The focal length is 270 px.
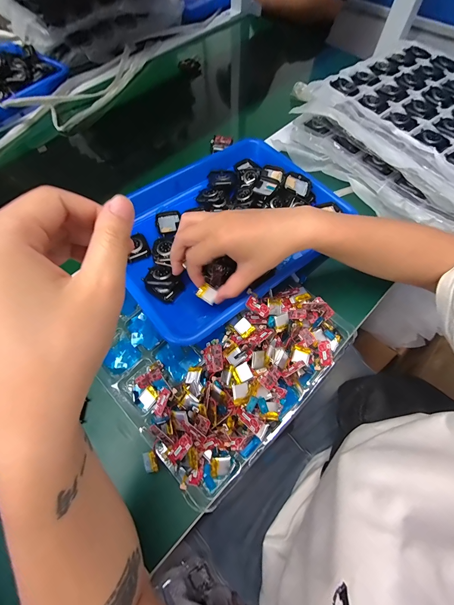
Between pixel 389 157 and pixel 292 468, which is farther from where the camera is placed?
pixel 292 468

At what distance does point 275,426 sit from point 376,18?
1.160m

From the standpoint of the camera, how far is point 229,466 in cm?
27.7

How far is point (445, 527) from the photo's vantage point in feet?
0.576

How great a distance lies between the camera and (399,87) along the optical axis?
16.14 inches

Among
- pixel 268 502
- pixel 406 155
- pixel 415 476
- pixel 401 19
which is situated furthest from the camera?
pixel 401 19

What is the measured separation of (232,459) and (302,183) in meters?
0.384

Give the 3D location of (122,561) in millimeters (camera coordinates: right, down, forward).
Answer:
(-71, 177, 182)

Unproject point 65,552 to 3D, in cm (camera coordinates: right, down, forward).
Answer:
(-8.4, 13.0, 13.8)

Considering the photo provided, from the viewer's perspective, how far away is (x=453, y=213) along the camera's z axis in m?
0.348

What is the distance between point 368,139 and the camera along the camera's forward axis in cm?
38.5

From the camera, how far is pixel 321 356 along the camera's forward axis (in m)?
0.314

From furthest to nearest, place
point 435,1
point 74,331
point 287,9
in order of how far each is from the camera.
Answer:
point 287,9, point 435,1, point 74,331

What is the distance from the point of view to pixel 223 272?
317 millimetres

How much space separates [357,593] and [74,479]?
19.3cm

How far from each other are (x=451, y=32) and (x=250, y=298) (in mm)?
962

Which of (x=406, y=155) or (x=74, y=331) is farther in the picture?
(x=406, y=155)

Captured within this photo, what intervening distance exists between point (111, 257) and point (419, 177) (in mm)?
425

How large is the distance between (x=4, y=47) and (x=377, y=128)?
83.0 cm

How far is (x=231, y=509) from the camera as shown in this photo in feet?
1.342

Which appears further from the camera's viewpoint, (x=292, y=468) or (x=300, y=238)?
(x=292, y=468)

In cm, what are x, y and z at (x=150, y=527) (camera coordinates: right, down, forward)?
(-7.6, 22.5, 26.6)

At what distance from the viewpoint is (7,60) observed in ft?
1.853
